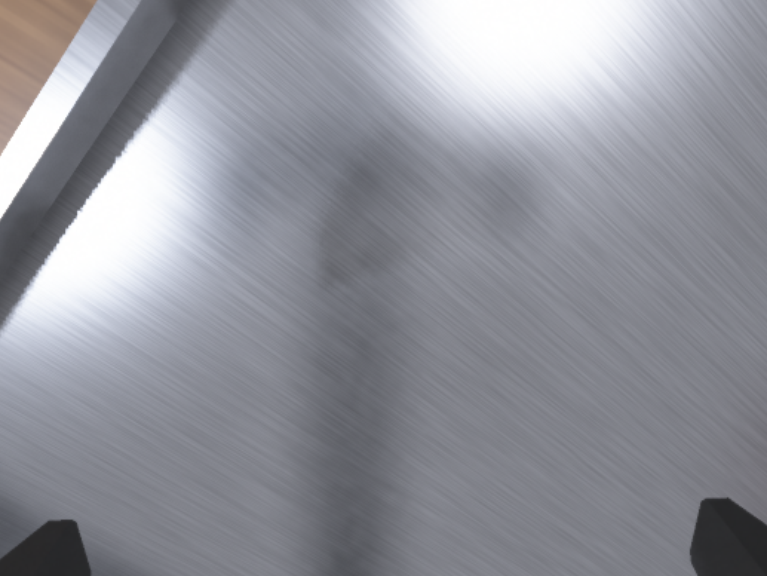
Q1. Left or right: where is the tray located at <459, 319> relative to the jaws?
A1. Looks like right.

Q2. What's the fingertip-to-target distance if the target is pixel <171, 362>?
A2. I'd put it at 93 millimetres.

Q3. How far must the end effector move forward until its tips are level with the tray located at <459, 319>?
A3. About 73 millimetres along the axis.

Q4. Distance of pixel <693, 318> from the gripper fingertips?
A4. 111 millimetres away.

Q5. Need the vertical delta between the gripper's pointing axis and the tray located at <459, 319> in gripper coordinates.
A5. Moving 4 millimetres up aligns it.

